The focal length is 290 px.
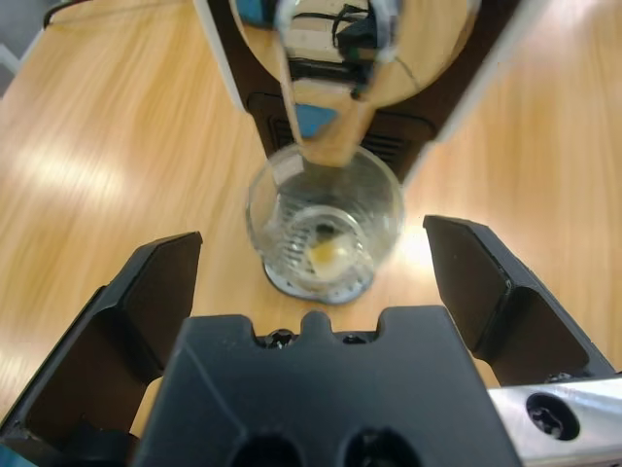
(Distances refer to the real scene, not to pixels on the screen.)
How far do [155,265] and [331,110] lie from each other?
0.07 meters

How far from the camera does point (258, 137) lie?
0.869 feet

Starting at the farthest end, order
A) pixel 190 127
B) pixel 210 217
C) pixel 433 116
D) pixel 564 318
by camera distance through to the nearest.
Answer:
pixel 190 127
pixel 210 217
pixel 433 116
pixel 564 318

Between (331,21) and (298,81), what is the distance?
1.6 cm

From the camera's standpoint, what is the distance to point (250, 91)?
12.5 cm

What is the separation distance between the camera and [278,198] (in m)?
0.13

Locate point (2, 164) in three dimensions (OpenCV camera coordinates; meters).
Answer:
(-0.297, -0.082, 0.261)

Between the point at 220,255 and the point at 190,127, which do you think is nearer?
the point at 220,255

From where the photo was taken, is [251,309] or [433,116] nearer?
[433,116]

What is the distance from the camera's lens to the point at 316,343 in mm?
55

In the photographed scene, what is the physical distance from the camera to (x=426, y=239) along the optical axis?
238 millimetres

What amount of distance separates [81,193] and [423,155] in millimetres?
283

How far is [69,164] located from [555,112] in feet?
1.49

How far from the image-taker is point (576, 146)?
0.843 feet

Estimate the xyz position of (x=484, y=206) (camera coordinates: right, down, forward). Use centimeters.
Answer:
(14.2, -3.8, 24.3)

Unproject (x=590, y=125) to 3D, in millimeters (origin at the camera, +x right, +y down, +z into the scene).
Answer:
(256, -118, 263)

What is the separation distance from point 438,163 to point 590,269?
147 mm

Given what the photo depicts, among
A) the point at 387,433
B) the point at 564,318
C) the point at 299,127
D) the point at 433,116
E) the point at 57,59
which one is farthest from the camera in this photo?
the point at 57,59

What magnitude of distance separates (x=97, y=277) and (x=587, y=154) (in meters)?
0.44

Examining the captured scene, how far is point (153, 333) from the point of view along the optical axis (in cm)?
8.4

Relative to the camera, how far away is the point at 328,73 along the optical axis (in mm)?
78

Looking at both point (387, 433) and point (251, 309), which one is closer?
point (387, 433)

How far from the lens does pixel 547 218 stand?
24.0 centimetres
